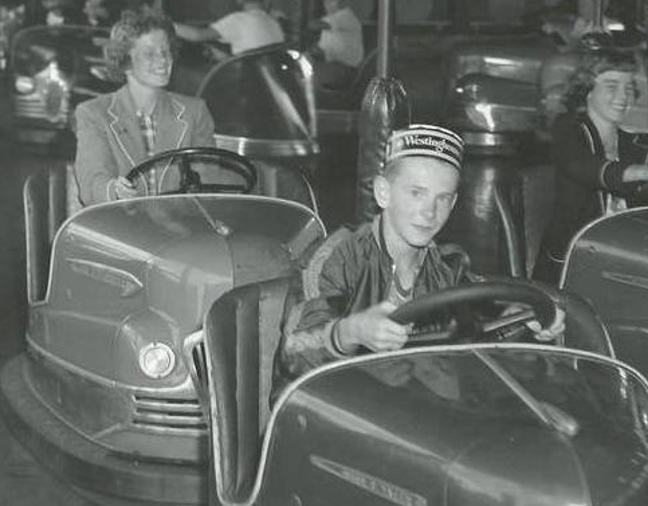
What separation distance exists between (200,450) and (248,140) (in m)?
4.42

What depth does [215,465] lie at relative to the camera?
2886mm

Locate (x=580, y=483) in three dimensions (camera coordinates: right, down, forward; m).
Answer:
(0.32, 0.29, 2.37)

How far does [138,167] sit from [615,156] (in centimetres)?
109

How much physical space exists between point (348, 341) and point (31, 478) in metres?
1.56

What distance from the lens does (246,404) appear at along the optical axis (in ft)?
9.50

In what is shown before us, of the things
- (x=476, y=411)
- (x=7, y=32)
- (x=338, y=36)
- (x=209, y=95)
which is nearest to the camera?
(x=476, y=411)

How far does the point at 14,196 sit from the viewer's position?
8.02 m

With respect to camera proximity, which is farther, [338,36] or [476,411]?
[338,36]

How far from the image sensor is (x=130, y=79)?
475cm

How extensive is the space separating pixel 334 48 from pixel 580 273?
20.1 ft

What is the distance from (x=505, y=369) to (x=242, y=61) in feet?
18.9

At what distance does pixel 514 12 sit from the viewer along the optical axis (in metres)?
18.7

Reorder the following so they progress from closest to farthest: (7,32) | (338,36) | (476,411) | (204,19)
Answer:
1. (476,411)
2. (338,36)
3. (7,32)
4. (204,19)

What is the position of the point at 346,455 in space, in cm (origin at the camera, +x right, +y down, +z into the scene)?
(3, 27, 256)

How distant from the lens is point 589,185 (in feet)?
14.1

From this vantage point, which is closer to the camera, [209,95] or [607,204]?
[607,204]

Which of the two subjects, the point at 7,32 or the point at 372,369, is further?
the point at 7,32

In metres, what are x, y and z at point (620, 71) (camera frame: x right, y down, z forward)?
(0.68, -0.41, 4.32)

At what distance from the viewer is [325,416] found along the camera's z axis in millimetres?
2614

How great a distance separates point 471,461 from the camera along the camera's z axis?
2.42 meters

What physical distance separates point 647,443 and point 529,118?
7.24m

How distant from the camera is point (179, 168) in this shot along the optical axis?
14.9 feet
